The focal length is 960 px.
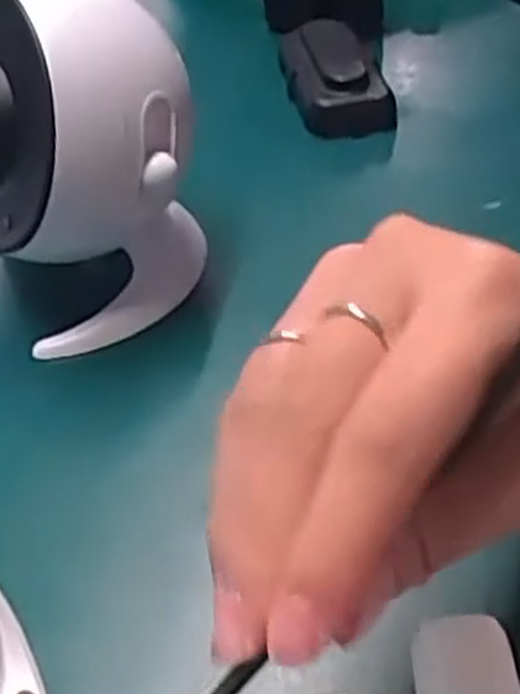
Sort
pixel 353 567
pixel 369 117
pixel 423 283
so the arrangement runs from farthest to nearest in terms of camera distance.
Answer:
pixel 369 117
pixel 423 283
pixel 353 567

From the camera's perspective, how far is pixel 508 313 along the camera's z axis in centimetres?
18.8

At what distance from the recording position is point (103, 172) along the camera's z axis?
1.239 feet

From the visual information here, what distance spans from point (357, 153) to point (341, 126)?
0.69 inches

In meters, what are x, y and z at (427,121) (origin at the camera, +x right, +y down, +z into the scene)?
(0.094, -0.126, 0.530)

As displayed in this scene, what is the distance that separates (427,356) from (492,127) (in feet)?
1.269

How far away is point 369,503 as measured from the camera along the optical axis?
6.90 inches

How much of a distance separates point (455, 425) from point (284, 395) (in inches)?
1.38

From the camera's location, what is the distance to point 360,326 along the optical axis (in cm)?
19.4

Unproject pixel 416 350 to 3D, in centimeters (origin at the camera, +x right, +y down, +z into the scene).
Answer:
(3.1, 0.1, 18.8)

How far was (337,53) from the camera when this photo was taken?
0.534m

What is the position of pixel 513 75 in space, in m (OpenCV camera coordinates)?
(0.150, -0.161, 0.559)

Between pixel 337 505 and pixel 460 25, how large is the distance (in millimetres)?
524

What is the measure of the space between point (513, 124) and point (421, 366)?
15.57 inches

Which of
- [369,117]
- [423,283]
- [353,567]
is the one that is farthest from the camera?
[369,117]

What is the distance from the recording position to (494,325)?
0.613 feet

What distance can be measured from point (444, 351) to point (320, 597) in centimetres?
5.2

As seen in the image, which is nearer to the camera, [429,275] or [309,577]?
[309,577]

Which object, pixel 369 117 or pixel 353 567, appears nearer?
pixel 353 567

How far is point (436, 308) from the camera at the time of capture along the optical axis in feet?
0.627

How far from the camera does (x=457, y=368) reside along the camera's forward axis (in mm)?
183

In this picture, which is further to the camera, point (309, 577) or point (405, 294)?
point (405, 294)

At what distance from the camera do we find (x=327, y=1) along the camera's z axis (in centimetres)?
60.2
